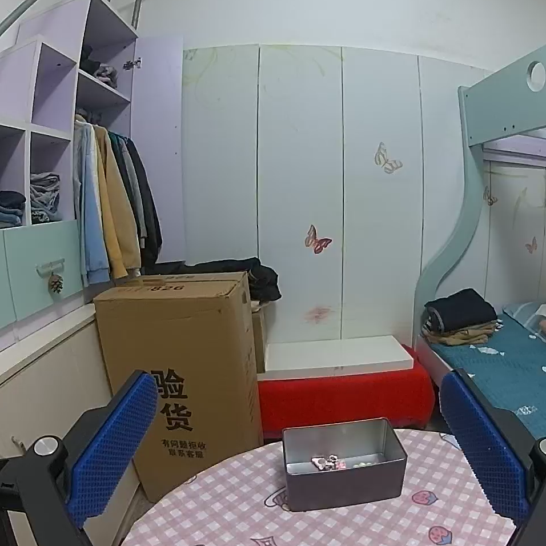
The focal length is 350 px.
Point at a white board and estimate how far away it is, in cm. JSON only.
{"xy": [301, 181], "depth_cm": 160.2}
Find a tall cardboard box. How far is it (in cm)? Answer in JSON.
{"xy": [184, 330], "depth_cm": 93.7}
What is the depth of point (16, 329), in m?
0.697
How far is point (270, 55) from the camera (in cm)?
147.4
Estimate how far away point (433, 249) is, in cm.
169.1
